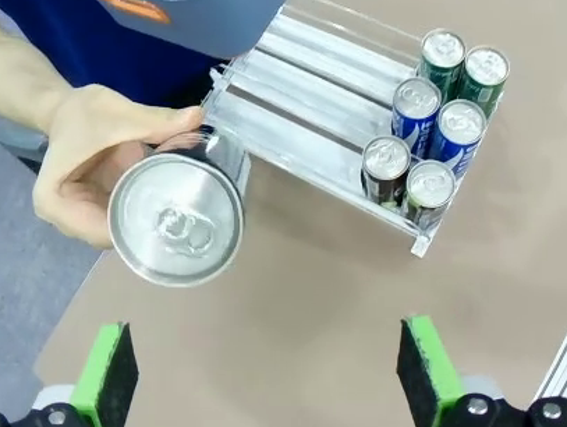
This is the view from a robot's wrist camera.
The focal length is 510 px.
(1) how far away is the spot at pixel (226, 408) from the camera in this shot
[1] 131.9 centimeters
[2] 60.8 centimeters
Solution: 2
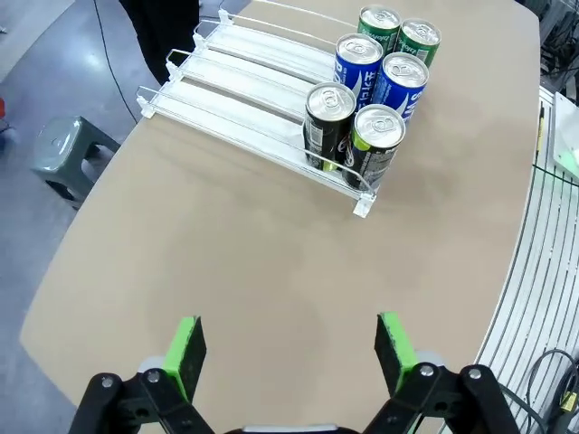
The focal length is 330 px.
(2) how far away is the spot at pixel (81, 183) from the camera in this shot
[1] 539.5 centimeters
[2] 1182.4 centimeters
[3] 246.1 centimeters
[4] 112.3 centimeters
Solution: 4
